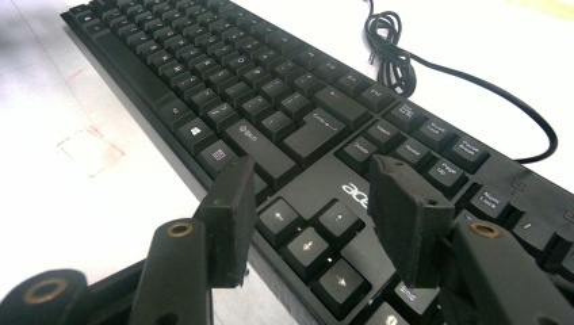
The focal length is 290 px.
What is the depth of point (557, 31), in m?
0.277
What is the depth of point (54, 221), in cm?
15.5
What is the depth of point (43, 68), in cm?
24.1
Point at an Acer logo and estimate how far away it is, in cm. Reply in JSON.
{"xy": [351, 190], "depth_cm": 14.4}
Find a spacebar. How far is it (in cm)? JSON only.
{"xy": [156, 94], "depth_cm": 19.0}
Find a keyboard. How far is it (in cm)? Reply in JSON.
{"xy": [240, 92], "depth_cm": 18.5}
